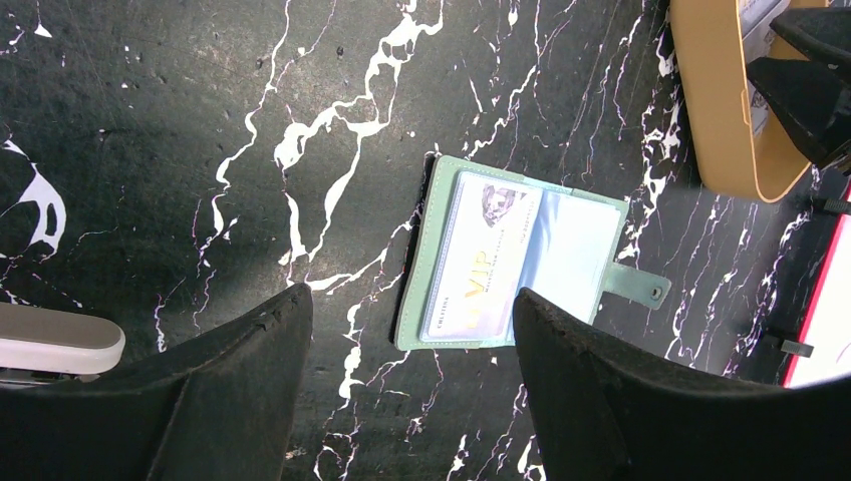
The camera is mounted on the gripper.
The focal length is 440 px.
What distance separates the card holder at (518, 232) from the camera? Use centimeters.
24.5 cm.

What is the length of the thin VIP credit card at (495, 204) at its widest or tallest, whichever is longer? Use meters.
0.091 m.

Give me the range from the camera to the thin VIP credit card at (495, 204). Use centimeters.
23.2 cm.

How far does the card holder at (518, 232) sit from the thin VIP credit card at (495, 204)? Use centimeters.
2.5 cm.

